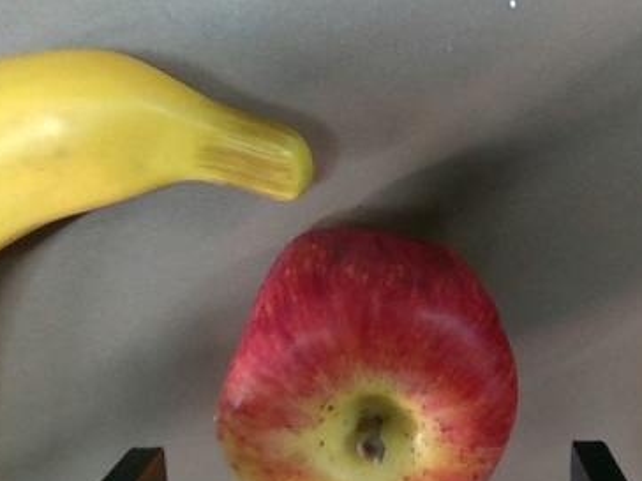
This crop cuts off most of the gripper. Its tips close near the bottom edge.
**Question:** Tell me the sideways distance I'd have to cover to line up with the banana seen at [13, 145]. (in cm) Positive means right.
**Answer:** -7.3

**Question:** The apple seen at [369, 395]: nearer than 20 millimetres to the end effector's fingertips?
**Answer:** no

